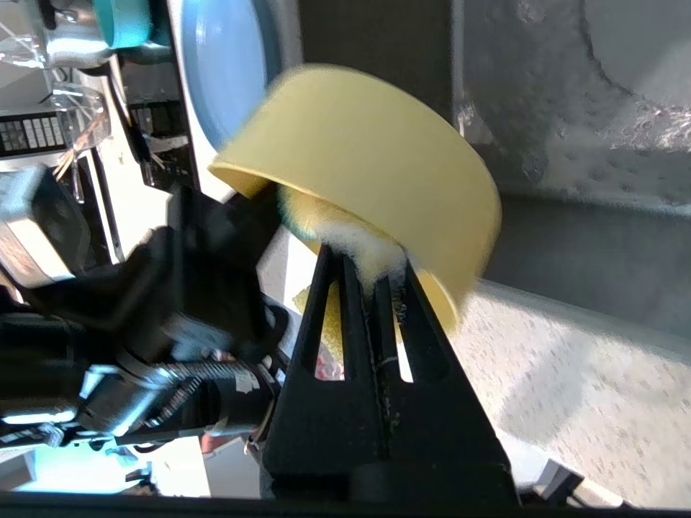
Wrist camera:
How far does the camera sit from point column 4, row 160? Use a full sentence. Point column 4, row 160 lies at roughly 108.8 centimetres from the camera.
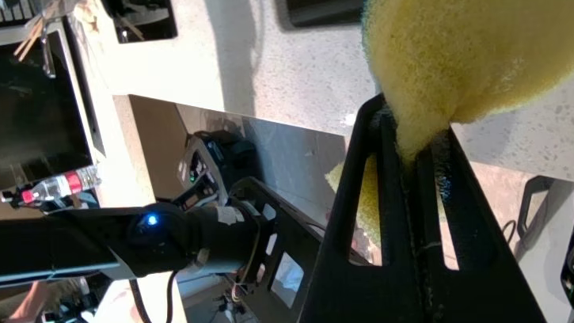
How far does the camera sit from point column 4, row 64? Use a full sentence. Point column 4, row 64 lies at roughly 130.0 centimetres from the camera.
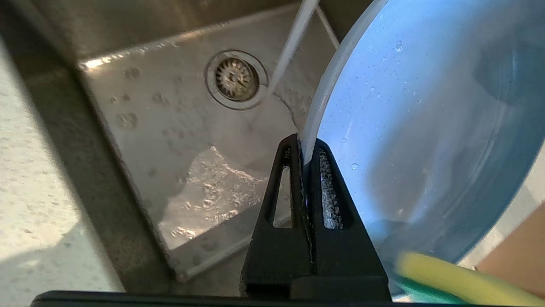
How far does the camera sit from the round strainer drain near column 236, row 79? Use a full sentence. The round strainer drain near column 236, row 79 lies at roughly 51.7 centimetres from the camera.
